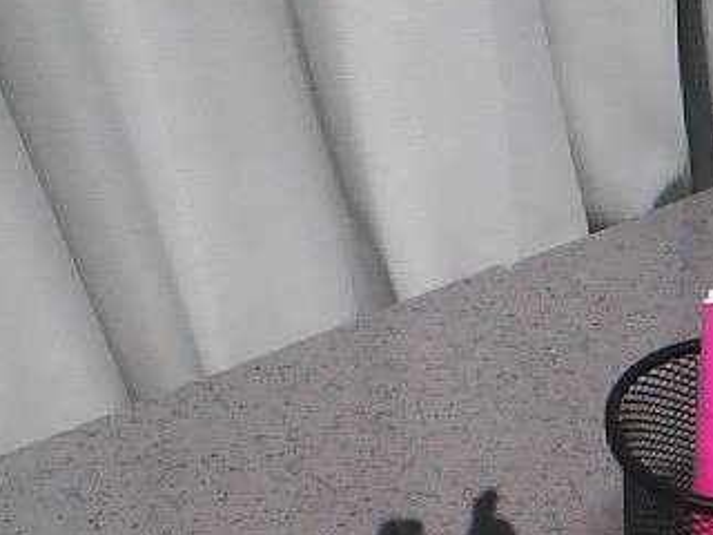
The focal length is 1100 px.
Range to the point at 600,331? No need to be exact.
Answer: 22 in
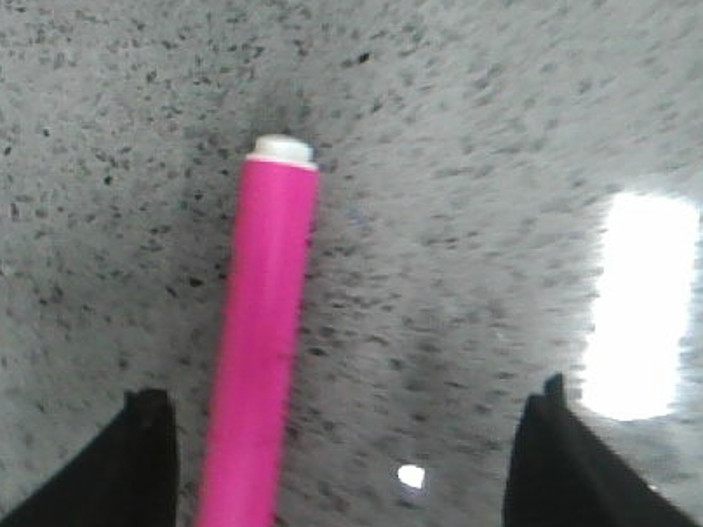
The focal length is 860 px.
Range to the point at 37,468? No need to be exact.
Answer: 7 in
